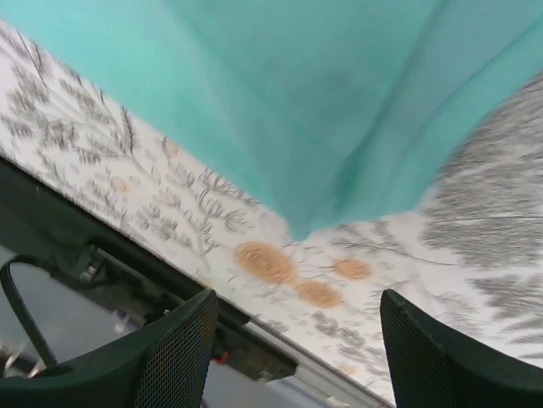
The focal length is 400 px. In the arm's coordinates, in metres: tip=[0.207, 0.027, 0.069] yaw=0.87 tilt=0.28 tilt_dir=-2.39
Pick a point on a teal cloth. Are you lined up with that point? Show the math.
Teal cloth: pixel (332, 106)
Where the gripper would land: (333, 198)
Gap right in the picture: about -0.003 m
Gap up in the picture: about 0.046 m
Picture right, in the arm's axes = (cos(yaw), sin(yaw)) = (cos(0.87), sin(0.87)) = (0.645, 0.764)
Picture up, in the arm's axes = (-sin(yaw), cos(yaw)) = (-0.764, 0.645)
Move = gap right * picture right + gap up * picture up = -0.003 * (0.645, 0.764) + 0.046 * (-0.764, 0.645) = (-0.037, 0.027) m
New position = tip + move = (0.207, 0.027) + (-0.037, 0.027) = (0.170, 0.054) m
Length of the move = sqrt((-0.037)^2 + 0.027^2) = 0.046 m
Lined up (within 0.02 m)? 0.046 >= 0.02, so no
